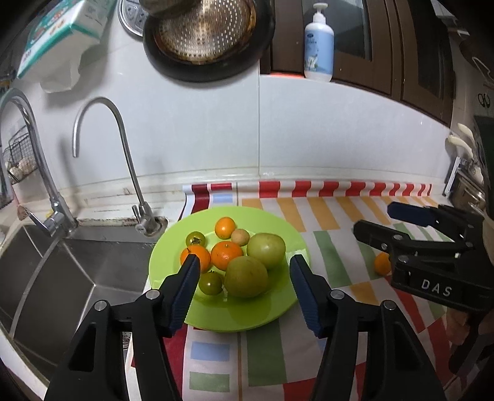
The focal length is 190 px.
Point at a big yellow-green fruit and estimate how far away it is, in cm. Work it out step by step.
Location: (246, 277)
Edge pixels: (225, 274), (268, 280)
Apparent size = √((268 - 225)² + (280 - 274)²) = 43 px
Actual size ≈ 4.6 cm
Depth = focal length · actual size / apparent size = 190 · 4.6 / 43 = 20.3 cm
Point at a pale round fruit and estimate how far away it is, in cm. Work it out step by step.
Location: (268, 248)
Edge pixels: (251, 237), (282, 259)
Apparent size = √((282 - 251)² + (259 - 237)²) = 38 px
Actual size ≈ 4.8 cm
Depth = focal length · actual size / apparent size = 190 · 4.8 / 38 = 24.0 cm
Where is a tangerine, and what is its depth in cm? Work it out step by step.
Location: (225, 251)
Edge pixels: (213, 264), (236, 243)
Apparent size = √((236 - 213)² + (264 - 243)²) = 31 px
Actual size ≈ 3.9 cm
Depth = focal length · actual size / apparent size = 190 · 3.9 / 31 = 23.9 cm
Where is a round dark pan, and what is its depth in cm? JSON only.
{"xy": [230, 64], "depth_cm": 23.9}
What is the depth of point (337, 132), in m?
0.336
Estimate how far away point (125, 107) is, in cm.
28.3
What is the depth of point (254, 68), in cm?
26.4
